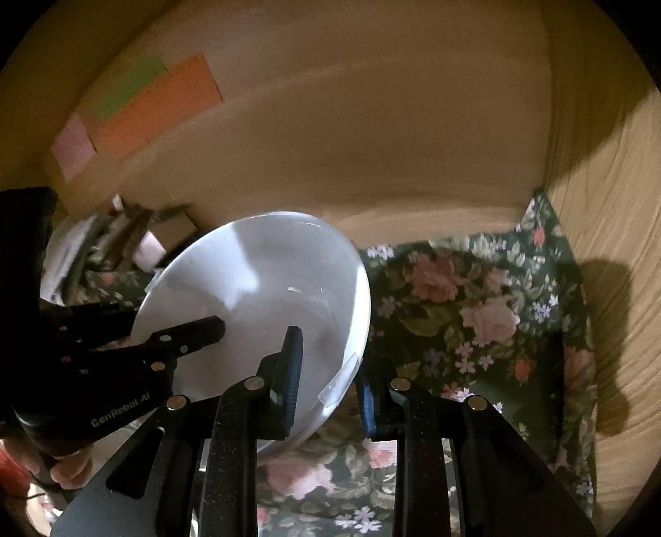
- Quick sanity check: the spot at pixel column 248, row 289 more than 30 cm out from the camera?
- No.
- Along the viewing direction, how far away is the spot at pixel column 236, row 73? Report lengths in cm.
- About 16.9 cm.
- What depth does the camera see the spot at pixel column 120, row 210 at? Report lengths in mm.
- About 294 mm.
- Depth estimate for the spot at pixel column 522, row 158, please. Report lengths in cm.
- About 17.9 cm.
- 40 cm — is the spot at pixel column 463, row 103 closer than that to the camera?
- Yes.
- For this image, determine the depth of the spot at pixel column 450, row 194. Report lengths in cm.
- About 23.5 cm.
